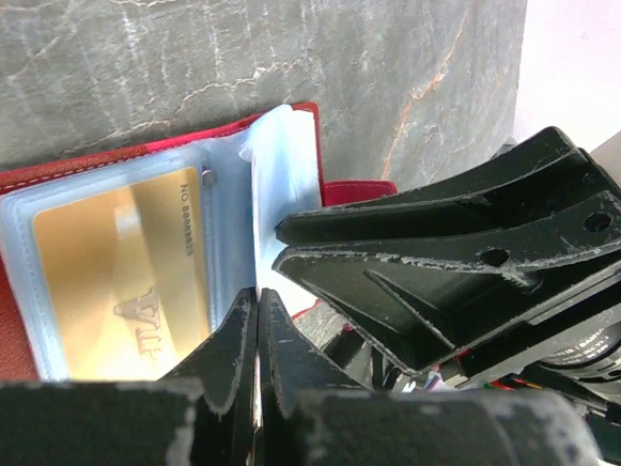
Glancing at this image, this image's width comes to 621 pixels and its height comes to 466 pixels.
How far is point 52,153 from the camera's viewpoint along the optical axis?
119 mm

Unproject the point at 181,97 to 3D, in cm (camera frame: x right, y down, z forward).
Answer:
(-4.4, -4.5, 15.2)

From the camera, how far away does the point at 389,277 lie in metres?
0.184

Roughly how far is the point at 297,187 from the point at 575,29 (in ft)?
1.530

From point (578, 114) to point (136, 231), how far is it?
0.565m

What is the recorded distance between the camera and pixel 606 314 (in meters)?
0.173

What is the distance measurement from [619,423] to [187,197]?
0.869 ft

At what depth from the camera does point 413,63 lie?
299mm

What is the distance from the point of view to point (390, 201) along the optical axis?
20.0 cm

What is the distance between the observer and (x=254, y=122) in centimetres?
17.7

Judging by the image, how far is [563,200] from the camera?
19.4cm

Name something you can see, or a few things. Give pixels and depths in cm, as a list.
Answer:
- gold credit card (125, 275): 13.6 cm

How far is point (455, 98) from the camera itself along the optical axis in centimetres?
37.9

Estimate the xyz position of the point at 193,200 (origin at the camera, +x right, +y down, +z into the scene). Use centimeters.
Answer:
(-4.0, -1.1, 15.4)

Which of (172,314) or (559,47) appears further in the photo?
(559,47)

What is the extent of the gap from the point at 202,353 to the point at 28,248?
0.187 feet

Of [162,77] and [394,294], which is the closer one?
[162,77]

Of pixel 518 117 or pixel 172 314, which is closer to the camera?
pixel 172 314
